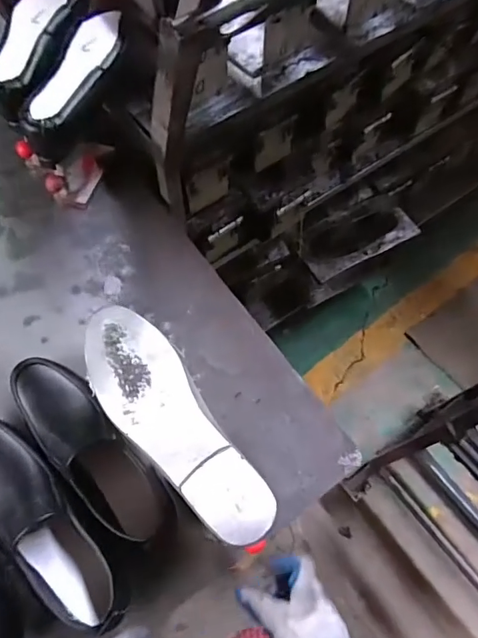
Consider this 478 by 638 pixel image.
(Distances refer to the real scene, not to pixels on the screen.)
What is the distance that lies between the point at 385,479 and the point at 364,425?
17.7 cm

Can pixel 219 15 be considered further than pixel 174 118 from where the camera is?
No

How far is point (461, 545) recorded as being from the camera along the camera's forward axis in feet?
4.083

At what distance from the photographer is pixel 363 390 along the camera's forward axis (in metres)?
1.440

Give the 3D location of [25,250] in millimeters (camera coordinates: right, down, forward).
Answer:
(-347, -111, 772)

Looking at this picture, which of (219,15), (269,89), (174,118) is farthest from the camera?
(269,89)

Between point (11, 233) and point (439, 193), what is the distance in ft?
4.330

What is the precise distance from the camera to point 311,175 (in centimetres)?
107.9

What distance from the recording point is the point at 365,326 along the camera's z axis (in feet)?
5.089

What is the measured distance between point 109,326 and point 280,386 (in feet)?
0.906

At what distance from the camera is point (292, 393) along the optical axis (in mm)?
681

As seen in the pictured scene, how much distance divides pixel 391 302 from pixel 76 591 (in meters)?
1.348

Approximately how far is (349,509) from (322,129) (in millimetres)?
966

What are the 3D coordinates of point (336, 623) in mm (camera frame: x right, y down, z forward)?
(96, 301, 455)

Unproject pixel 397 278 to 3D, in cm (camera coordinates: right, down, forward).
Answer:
(53.2, -13.5, 162.7)

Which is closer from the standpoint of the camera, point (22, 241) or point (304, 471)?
point (304, 471)

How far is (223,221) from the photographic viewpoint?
3.325 ft

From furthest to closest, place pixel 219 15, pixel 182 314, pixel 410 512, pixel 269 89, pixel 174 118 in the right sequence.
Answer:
pixel 410 512
pixel 269 89
pixel 182 314
pixel 174 118
pixel 219 15

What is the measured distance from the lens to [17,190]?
82.9 cm

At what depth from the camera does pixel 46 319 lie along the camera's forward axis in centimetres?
71.4

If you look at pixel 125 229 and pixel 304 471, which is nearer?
pixel 304 471

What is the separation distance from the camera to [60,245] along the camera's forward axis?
777mm

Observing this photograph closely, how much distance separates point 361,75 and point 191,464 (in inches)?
34.47
